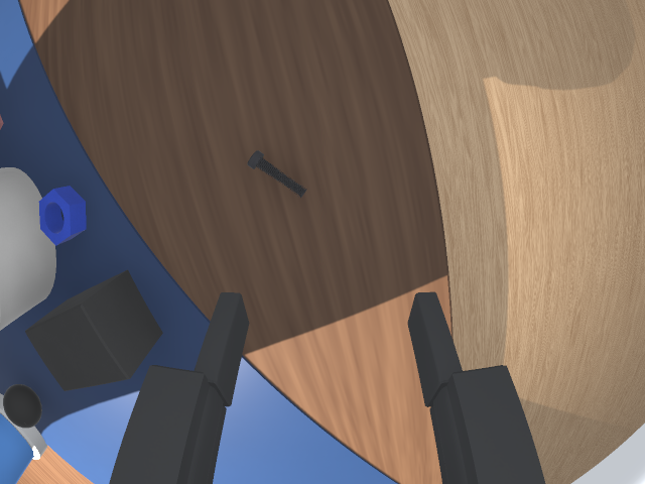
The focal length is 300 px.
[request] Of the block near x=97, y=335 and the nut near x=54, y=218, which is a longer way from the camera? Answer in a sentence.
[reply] The nut is the more distant one.
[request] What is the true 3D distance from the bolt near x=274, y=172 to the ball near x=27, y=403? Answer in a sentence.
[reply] They're about 11 in apart.
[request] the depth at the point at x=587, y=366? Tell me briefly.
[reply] Roughly 53 in.
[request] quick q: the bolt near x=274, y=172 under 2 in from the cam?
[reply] No
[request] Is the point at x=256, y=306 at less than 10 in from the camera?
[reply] Yes
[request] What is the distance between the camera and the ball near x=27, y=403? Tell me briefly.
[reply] Maybe 5 in.
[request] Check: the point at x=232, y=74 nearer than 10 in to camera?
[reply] Yes
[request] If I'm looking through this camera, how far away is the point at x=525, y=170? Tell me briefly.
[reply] 39 in.
